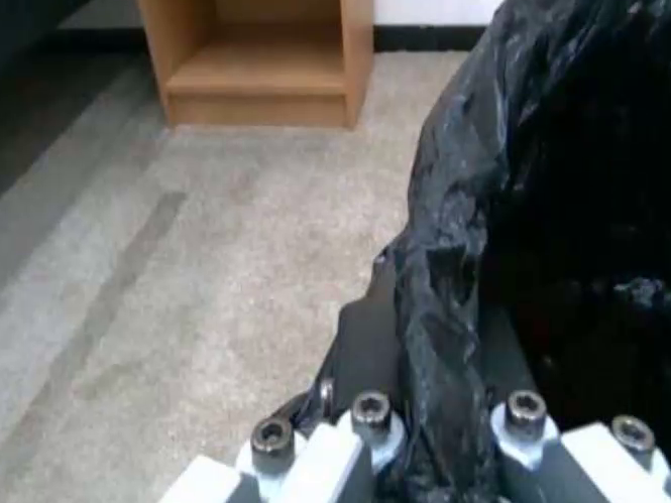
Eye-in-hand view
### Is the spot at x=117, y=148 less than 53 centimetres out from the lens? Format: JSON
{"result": false}

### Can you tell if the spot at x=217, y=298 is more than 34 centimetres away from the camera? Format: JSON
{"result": true}

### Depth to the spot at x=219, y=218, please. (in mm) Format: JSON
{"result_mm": 824}

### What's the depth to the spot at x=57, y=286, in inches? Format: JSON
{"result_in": 29.3}

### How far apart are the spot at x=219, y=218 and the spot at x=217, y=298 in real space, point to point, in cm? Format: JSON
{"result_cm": 15.9}

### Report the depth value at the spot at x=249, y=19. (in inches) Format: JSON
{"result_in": 48.8}

